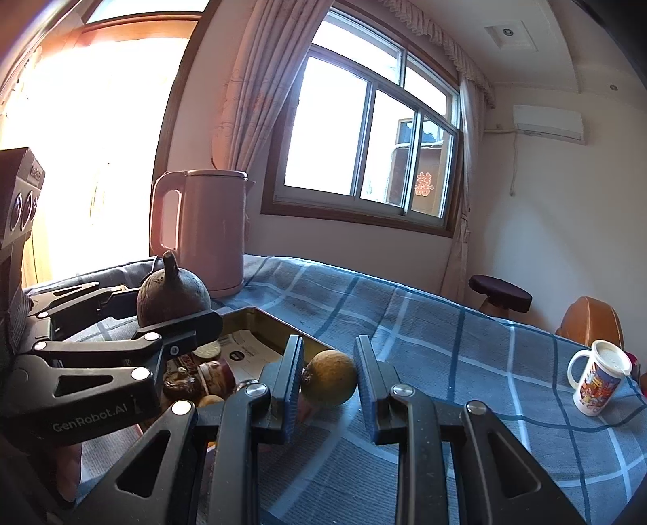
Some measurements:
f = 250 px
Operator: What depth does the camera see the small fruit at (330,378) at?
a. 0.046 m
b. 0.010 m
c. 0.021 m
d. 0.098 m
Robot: d
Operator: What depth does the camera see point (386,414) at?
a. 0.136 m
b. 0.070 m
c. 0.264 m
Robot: b
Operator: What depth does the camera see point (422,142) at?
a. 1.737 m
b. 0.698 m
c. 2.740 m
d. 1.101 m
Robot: a
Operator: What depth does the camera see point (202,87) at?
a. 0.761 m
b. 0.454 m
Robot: a
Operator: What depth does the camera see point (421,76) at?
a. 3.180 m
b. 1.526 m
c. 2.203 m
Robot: b
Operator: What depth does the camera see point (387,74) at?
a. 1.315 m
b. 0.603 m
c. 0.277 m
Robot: a
